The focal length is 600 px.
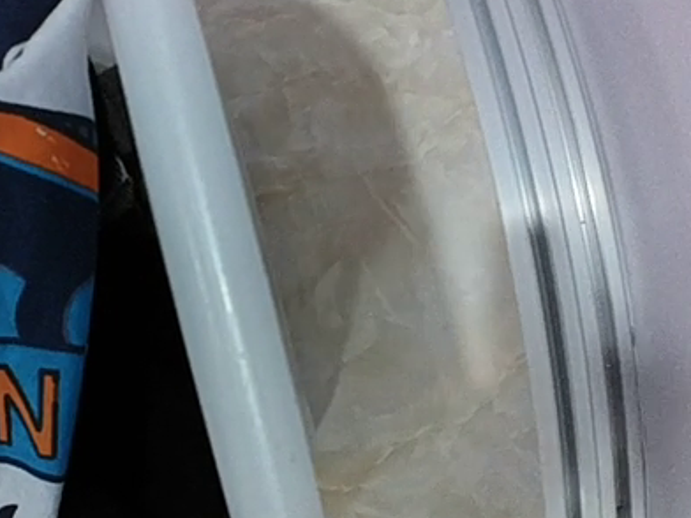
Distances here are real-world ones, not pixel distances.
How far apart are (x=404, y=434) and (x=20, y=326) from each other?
0.564 feet

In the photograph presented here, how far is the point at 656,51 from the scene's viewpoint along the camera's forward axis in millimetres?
219

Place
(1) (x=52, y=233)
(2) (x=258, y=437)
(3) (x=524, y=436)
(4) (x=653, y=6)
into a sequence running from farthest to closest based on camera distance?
(3) (x=524, y=436) → (4) (x=653, y=6) → (1) (x=52, y=233) → (2) (x=258, y=437)

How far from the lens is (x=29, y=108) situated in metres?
0.105

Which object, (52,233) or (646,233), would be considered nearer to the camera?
(52,233)

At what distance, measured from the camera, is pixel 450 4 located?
10.27 inches

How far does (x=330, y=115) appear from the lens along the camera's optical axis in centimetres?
24.7

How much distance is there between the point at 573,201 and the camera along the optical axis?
0.274 meters

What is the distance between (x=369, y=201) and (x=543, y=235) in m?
0.083

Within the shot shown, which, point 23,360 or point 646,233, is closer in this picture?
point 23,360

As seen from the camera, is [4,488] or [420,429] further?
[420,429]

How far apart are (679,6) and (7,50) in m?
0.224

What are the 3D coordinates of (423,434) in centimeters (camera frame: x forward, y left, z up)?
(24.3, -3.3, -7.3)

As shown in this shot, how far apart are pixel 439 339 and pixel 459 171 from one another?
69 mm

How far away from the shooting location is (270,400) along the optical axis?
0.070m

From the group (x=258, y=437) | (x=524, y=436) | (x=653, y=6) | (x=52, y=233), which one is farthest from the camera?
(x=524, y=436)

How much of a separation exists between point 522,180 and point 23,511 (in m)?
0.231

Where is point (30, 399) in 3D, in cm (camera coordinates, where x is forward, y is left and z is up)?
(11.2, 6.5, -3.0)

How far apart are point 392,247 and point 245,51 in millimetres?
105

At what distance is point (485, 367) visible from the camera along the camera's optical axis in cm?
24.4

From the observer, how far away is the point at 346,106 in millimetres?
247

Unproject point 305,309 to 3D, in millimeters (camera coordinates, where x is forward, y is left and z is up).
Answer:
(244, 16, -20)

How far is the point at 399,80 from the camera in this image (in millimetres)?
247
